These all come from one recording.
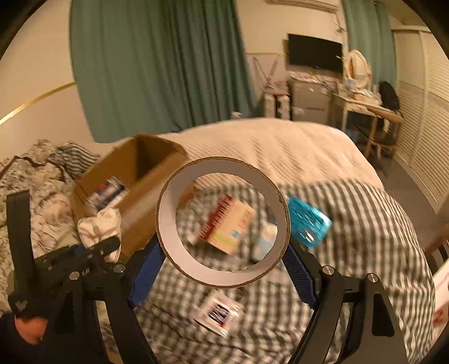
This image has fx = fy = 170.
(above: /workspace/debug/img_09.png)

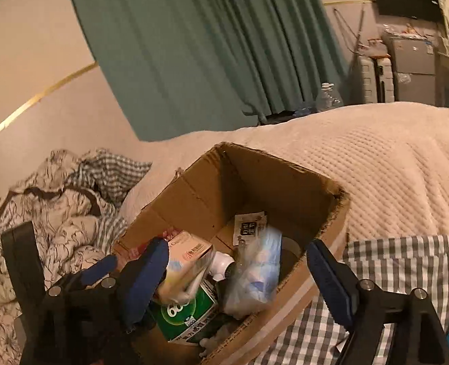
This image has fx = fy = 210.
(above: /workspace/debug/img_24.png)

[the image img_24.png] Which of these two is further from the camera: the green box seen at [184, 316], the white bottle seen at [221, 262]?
white bottle
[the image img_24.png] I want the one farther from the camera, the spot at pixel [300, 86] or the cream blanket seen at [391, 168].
spot at pixel [300, 86]
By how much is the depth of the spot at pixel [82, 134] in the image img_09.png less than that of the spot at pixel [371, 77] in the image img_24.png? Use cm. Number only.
39.6
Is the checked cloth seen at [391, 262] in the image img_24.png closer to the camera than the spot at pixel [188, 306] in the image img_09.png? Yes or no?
Yes.
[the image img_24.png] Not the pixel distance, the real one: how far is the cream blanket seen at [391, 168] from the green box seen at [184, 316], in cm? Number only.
37.8
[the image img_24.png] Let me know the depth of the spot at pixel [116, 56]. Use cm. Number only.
80.0
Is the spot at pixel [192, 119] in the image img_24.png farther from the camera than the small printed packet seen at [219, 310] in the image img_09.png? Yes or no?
Yes.
